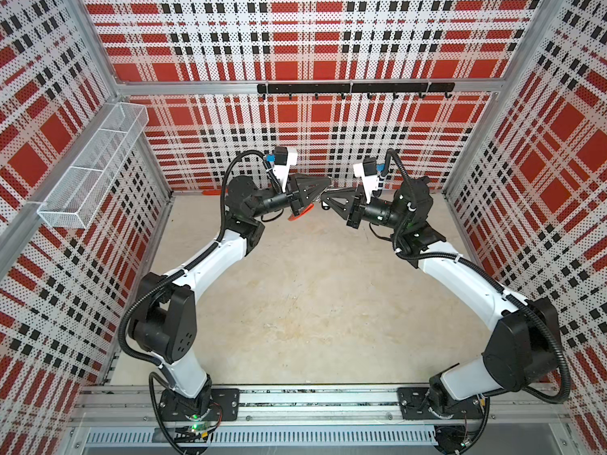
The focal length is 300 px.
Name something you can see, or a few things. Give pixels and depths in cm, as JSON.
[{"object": "black hook rail", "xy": [394, 88], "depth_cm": 91.7}, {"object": "aluminium front rail", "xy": [345, 418], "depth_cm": 73.8}, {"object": "white wire mesh basket", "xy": [75, 199], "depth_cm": 70.3}]
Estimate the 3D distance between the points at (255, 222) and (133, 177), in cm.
65.0
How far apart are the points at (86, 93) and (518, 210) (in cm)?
129.1
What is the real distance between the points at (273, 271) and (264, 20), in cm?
73.9
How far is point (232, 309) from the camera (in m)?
0.925
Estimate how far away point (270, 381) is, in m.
0.786
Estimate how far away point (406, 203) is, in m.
0.586
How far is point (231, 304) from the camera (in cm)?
93.4
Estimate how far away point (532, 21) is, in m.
0.803
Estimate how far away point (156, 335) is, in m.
0.472
